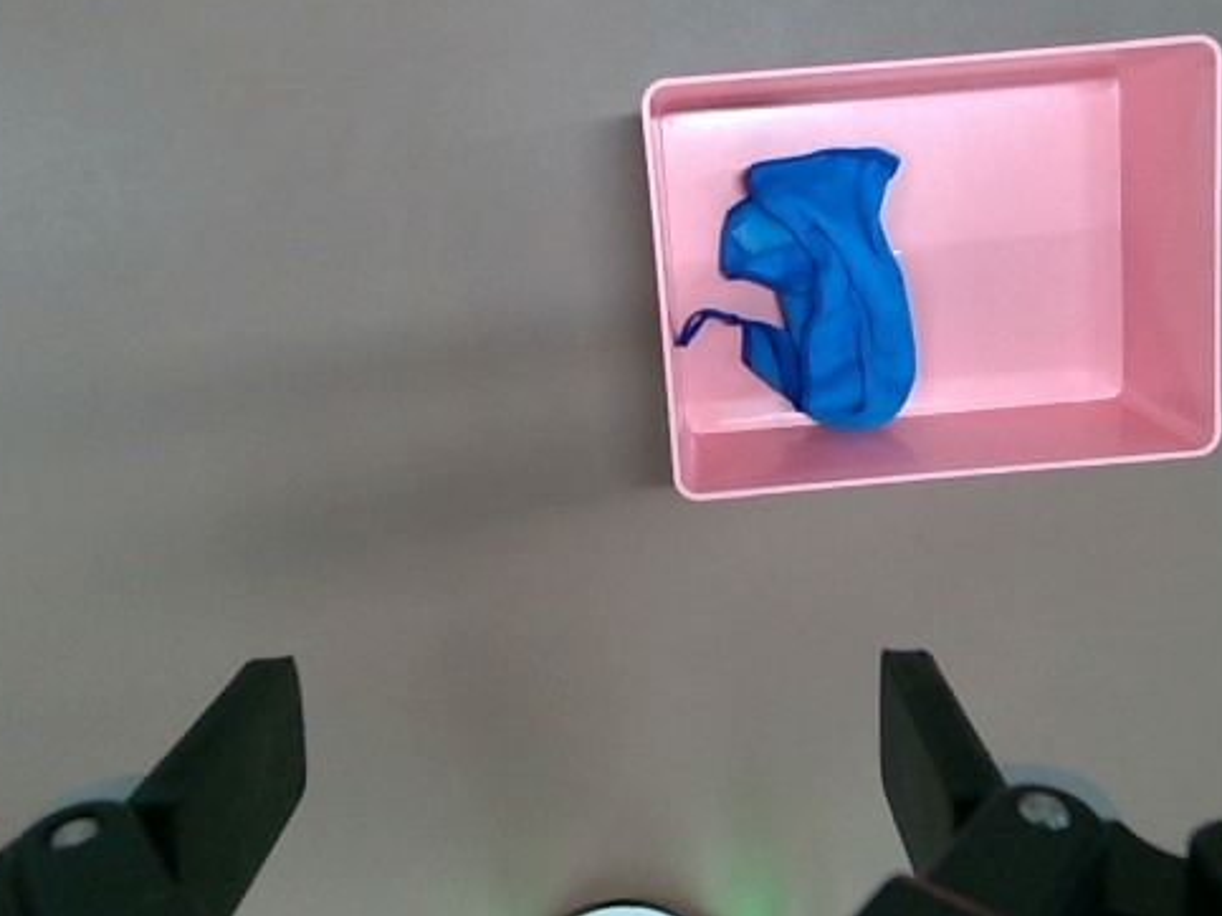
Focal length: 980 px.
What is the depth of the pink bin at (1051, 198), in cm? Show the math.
Physical size ≈ 33.7 cm
Opposite edges: (662, 291), (1217, 246)
Size in pixels = √((1217 − 662)² + (291 − 246)²) = 557 px
Depth = focal length × physical size ÷ size in pixels = 980 × 33.7 ÷ 557 = 59.3 cm
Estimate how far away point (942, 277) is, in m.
0.655
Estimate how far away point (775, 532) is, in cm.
68.0
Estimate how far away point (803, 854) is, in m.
0.719
